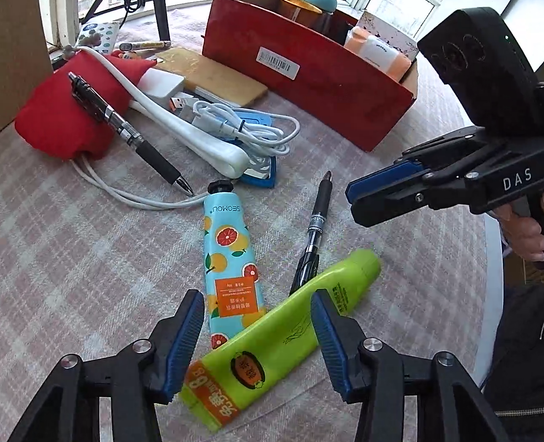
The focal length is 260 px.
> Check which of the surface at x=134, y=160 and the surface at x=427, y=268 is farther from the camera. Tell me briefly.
The surface at x=427, y=268, by depth.
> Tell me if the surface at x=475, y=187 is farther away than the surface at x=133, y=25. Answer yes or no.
No.
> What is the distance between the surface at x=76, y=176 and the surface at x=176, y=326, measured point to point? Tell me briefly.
About 15.2 cm apart.
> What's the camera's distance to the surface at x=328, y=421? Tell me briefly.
12.9 cm.
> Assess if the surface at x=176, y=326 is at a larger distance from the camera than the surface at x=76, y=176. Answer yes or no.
No.
